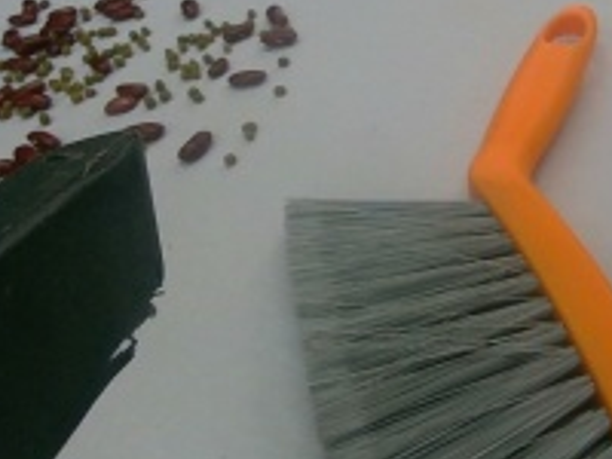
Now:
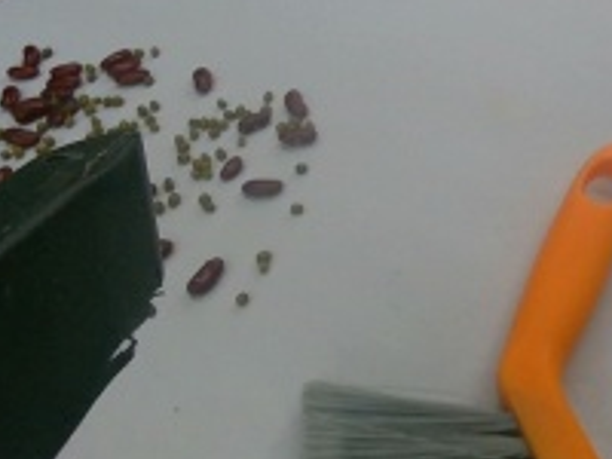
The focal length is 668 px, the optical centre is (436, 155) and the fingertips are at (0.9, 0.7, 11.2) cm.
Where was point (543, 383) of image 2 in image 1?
[513, 173]
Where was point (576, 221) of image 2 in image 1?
[540, 61]
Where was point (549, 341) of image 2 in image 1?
[517, 144]
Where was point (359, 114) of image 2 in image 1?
[337, 19]
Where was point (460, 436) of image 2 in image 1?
[434, 219]
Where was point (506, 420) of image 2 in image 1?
[477, 206]
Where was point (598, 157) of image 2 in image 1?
[558, 15]
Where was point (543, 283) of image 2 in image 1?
[510, 106]
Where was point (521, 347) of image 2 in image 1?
[491, 152]
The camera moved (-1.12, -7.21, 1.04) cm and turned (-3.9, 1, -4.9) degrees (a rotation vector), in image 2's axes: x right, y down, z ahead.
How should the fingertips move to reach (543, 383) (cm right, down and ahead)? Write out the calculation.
Match in image 1: (513, 173)
Lens distortion: small
Without the rotation = (513, 173) rotated by (3.9, -1, 4.9) degrees = (501, 134)
Disparity in y = 134 - 383 = -249 px
Pixels from centre = 134 - 155 = -21 px
Depth = (focal length × move down - pixels from centre × move ahead) / disparity = (668 × (-7.21) - (-21) × 1.04) / (-249) = (-4816.28 - (-21.84)) / (-249) = -4794.44 / (-249) = 19.3 cm
Right of the camera = (x - centre x) × depth / focal length = (543 - 436) × 19.3 / 668 = 3.1 cm
Down from the camera = (y - centre y) × depth / focal length = (383 - 155) × 19.3 / 668 = 6.6 cm
Offset = (right, down, depth) - fingertips = (3.1, 6.6, 19.3) - (0.9, 0.7, 11.2) = (2.2, 5.9, 8.1) cm
If I closed now, would that point be between the fingertips? no
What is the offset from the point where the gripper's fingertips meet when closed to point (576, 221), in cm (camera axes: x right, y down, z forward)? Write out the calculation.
Match in image 1: (540, 61)
Lens distortion: small
Without the rotation = (540, 61) rotated by (3.9, -1, 4.9) degrees = (539, 23)
Disparity in y = 23 - 221 = -198 px
Pixels from centre = 23 - 155 = -132 px
Depth = (focal length × move down - pixels from centre × move ahead) / disparity = (668 × (-7.21) - (-132) × 1.04) / (-198) = (-4816.28 - (-137.28)) / (-198) = -4679 / (-198) = 23.6 cm
Right of the camera = (x - centre x) × depth / focal length = (576 - 436) × 23.6 / 668 = 4.9 cm
Down from the camera = (y - centre y) × depth / focal length = (221 - 155) × 23.6 / 668 = 2.3 cm
Offset = (right, down, depth) - fingertips = (4.9, 2.3, 23.6) - (0.9, 0.7, 11.2) = (4.0, 1.6, 12.4) cm
If I closed now, would that point be between the fingertips? no
